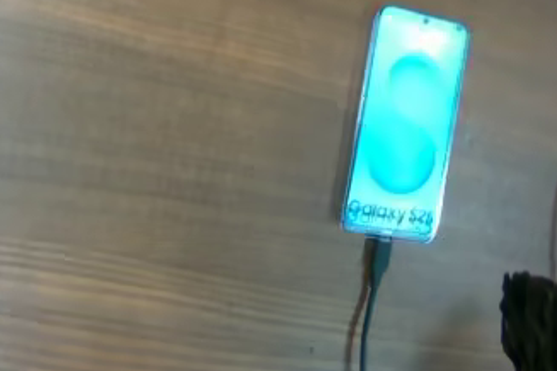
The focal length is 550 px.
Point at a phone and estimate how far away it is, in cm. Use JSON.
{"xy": [409, 101], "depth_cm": 36.4}
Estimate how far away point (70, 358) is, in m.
0.31
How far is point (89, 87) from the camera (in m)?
0.31
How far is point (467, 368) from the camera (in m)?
0.39
